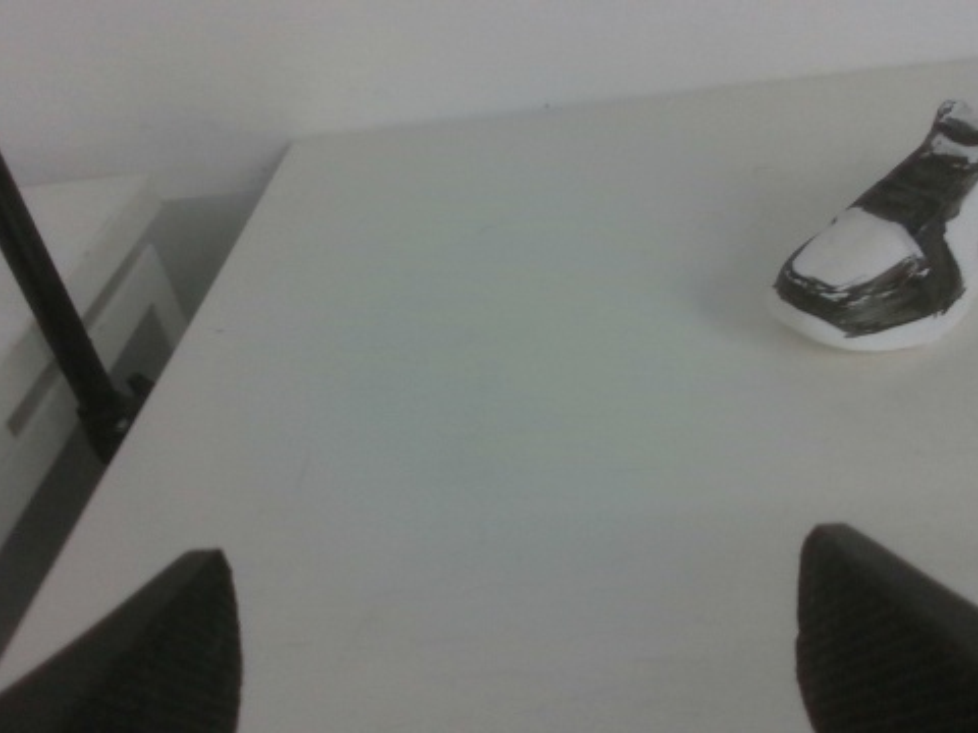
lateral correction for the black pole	left
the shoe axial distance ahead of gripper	24.5 cm
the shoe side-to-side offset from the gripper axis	right by 16.3 cm
